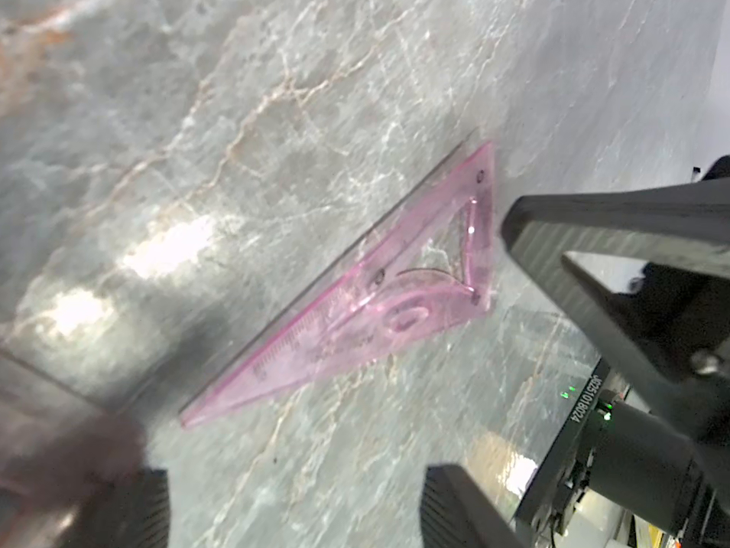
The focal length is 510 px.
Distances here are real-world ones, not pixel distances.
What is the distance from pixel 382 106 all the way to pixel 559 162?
132 millimetres

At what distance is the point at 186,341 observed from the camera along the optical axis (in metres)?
0.094

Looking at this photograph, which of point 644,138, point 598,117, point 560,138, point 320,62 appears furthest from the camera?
point 644,138

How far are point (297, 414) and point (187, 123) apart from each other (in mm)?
75

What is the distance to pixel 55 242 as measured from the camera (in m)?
0.069

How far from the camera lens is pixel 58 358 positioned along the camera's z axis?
0.245 feet

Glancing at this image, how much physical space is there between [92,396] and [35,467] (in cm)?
1.2

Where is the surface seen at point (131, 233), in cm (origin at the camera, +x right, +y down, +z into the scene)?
(-3.8, -0.6, 7.8)

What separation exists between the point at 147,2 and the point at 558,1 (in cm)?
15.9

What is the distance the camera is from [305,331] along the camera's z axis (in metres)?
0.122

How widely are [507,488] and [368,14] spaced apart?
261mm

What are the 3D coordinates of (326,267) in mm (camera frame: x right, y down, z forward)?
(-10, -2, 121)

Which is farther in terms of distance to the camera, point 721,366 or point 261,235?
point 721,366

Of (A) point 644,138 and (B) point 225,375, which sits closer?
(B) point 225,375

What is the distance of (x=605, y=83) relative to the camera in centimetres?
24.6

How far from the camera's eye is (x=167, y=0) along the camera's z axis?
0.230 feet

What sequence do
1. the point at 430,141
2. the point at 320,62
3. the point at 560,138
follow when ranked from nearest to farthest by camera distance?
the point at 320,62 < the point at 430,141 < the point at 560,138

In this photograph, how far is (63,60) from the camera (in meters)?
0.061

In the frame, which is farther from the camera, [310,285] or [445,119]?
[445,119]

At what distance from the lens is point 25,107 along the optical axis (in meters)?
0.060

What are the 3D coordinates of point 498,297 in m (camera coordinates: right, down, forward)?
(0.049, 0.007, 0.213)

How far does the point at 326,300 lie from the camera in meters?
0.125

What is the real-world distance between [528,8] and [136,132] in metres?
0.139
